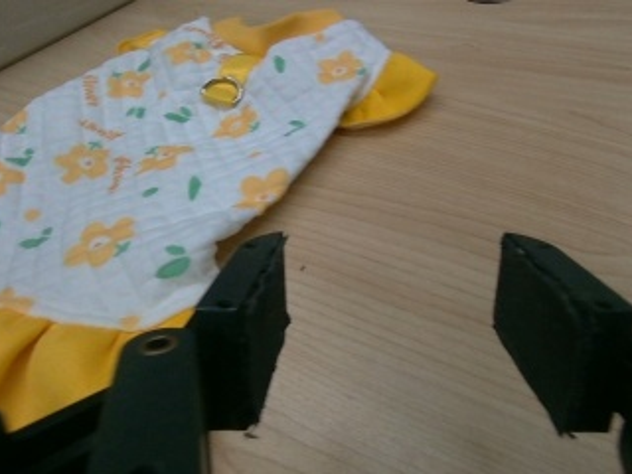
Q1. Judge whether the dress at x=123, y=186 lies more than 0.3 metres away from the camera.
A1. no

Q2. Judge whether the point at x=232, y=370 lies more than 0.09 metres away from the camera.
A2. no

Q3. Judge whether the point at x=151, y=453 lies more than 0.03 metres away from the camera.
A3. yes

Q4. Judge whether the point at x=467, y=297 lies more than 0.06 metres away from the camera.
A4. yes

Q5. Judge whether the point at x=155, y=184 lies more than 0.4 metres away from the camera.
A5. no

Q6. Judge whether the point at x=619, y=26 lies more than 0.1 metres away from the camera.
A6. yes

